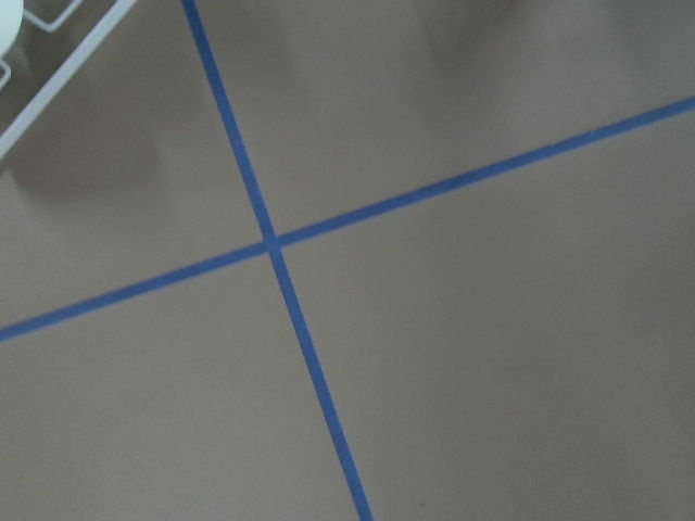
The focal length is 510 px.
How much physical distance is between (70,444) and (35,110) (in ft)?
0.849

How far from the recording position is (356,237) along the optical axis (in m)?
0.391

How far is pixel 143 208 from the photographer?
391mm

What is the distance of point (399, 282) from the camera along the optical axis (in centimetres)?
39.0

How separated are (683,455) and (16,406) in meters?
0.511

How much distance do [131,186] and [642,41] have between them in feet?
1.361

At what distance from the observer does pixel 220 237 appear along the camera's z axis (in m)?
0.390

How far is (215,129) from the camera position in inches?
15.46

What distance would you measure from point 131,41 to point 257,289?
0.217 m

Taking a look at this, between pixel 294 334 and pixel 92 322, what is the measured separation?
0.510ft

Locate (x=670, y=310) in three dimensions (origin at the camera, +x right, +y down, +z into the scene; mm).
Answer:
(248, 37, 387)

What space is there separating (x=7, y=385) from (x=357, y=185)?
311 mm

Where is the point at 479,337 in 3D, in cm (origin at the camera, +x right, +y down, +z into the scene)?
(10.1, 5.7, 38.8)

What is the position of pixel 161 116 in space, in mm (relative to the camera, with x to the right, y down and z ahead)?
(-145, -114, 393)

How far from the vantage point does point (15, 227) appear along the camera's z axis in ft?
1.279

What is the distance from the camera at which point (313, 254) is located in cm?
39.0

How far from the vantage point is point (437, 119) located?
393 millimetres

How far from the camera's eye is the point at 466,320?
389 mm
